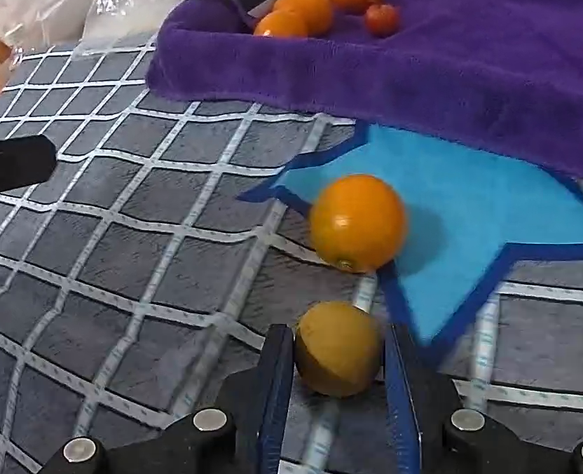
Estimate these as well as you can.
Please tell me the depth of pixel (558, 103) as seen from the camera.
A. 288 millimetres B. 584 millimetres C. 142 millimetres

C.

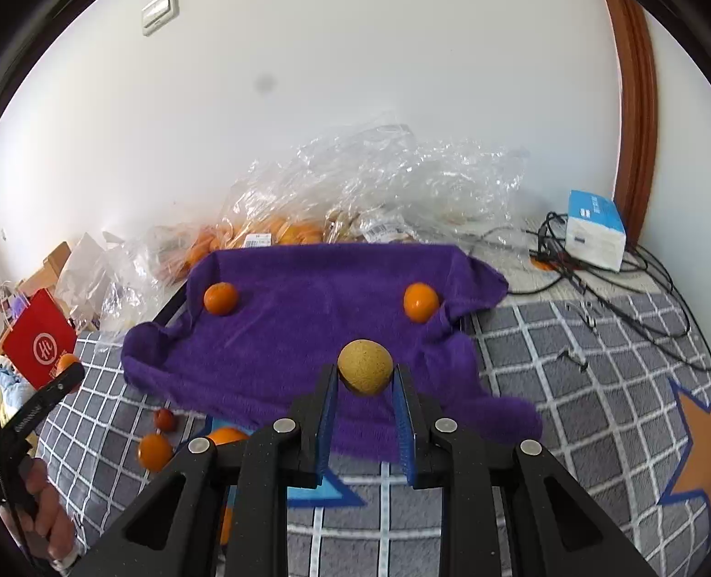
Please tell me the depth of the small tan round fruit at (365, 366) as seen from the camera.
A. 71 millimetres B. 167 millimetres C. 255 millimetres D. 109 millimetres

D.

